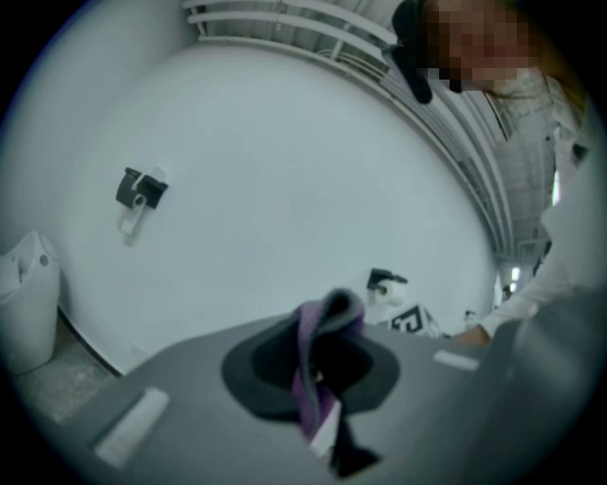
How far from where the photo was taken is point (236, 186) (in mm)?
484

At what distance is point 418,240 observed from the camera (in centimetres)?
72.8

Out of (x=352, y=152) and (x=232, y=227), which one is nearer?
(x=232, y=227)

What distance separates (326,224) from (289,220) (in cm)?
15.1

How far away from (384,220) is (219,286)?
0.778 m

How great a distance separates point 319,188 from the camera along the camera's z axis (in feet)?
1.874

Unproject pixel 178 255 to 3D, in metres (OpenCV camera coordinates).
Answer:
(-0.449, 0.043, 0.413)

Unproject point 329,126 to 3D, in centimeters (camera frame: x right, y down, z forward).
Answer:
(13.3, -61.5, 61.9)

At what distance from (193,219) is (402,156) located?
1.219 m

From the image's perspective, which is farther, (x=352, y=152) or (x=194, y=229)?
(x=352, y=152)

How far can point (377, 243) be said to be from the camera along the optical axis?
631 millimetres

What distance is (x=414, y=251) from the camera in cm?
71.0

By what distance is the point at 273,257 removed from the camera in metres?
0.503

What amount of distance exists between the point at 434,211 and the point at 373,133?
0.707m

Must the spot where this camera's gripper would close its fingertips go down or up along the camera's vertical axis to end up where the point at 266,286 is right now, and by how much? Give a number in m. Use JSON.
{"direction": "down", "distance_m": 0.102}

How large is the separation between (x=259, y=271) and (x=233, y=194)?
298mm

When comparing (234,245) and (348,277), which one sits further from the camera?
(348,277)

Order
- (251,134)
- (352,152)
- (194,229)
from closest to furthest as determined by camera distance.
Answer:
1. (194,229)
2. (251,134)
3. (352,152)

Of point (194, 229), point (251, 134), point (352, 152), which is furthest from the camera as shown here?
point (352, 152)

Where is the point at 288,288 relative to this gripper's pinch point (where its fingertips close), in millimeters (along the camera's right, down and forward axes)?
(-65, 114, 399)

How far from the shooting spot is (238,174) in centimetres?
48.8

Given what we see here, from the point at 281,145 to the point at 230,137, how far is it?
0.724 ft

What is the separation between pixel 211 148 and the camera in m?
0.461

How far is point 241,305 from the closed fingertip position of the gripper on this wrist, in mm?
452

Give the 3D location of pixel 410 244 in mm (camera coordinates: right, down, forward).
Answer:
(601, 10, 701)

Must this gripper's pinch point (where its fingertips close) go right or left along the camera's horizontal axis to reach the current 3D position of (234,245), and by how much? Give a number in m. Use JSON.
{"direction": "left", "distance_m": 0.252}

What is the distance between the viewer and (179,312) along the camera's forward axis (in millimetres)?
394
